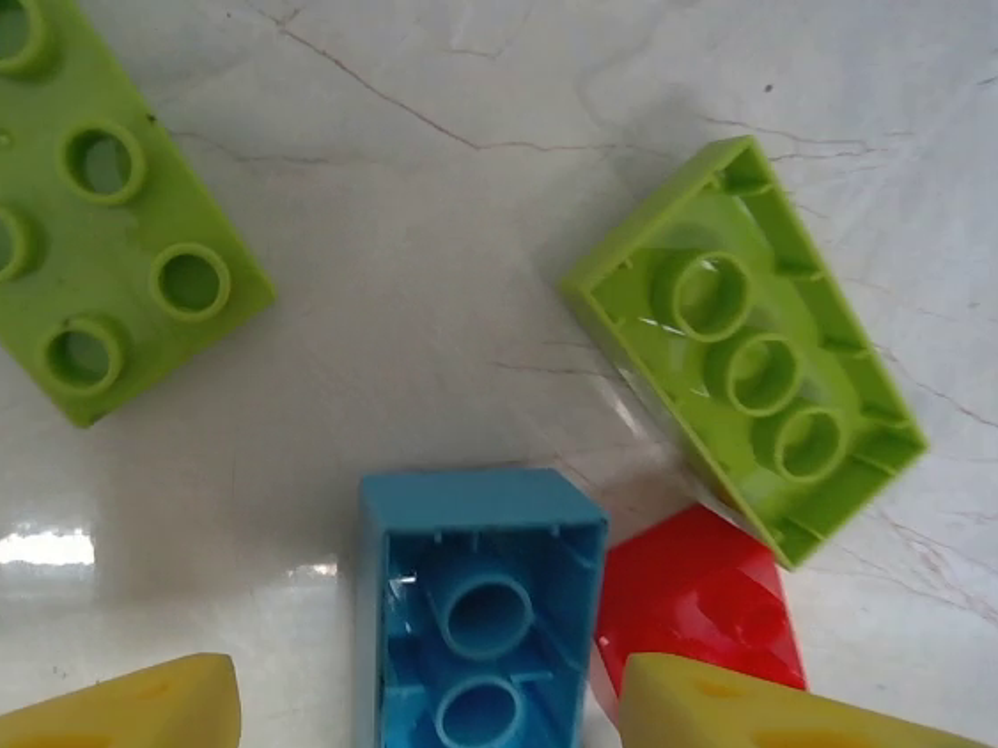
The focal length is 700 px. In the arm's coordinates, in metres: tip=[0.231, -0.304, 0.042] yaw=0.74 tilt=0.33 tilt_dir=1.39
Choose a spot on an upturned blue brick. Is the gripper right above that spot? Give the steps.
Upturned blue brick: at (479, 681)
Where the gripper would land: (416, 661)
Gap right in the picture: about 0.007 m
Gap up in the picture: about -0.003 m
Picture right, in the arm's axes = (cos(yaw), sin(yaw)) = (cos(0.74), sin(0.74)) = (0.738, 0.674)
Picture up, in the arm's axes = (-sin(yaw), cos(yaw)) = (-0.674, 0.738)
Move = gap right * picture right + gap up * picture up = 0.007 * (0.738, 0.674) + (-0.003) * (-0.674, 0.738) = (0.007, 0.003) m
Target = tip + move = (0.231, -0.304) + (0.007, 0.003) = (0.238, -0.301) m
Length of the move = sqrt(0.007^2 + 0.003^2) = 0.008 m
Lined up (within 0.02 m)? 0.008 < 0.02, so yes
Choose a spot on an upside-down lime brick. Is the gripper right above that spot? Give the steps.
Upside-down lime brick: at (745, 346)
Where the gripper would land: (416, 661)
Gap right in the picture: about 0.053 m
Gap up in the picture: about 0.043 m
Picture right, in the arm's axes = (cos(yaw), sin(yaw)) = (cos(0.74), sin(0.74)) = (0.738, 0.674)
Picture up, in the arm's axes = (-sin(yaw), cos(yaw)) = (-0.674, 0.738)
Move = gap right * picture right + gap up * picture up = 0.053 * (0.738, 0.674) + 0.043 * (-0.674, 0.738) = (0.010, 0.067) m
Target = tip + move = (0.231, -0.304) + (0.010, 0.067) = (0.241, -0.237) m
Length of the move = sqrt(0.010^2 + 0.067^2) = 0.068 m
Lined up (within 0.02 m)? 0.068 >= 0.02, so no
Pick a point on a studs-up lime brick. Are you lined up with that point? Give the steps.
Studs-up lime brick: at (54, 197)
Where the gripper would land: (416, 661)
Gap right in the picture: about -0.042 m
Gap up in the picture: about 0.064 m
Picture right, in the arm's axes = (cos(yaw), sin(yaw)) = (cos(0.74), sin(0.74)) = (0.738, 0.674)
Picture up, in the arm's axes = (-sin(yaw), cos(yaw)) = (-0.674, 0.738)
Move = gap right * picture right + gap up * picture up = -0.042 * (0.738, 0.674) + 0.064 * (-0.674, 0.738) = (-0.074, 0.019) m
Target = tip + move = (0.231, -0.304) + (-0.074, 0.019) = (0.157, -0.285) m
Length of the move = sqrt((-0.074)^2 + 0.019^2) = 0.076 m
Lined up (within 0.02 m)? 0.076 >= 0.02, so no
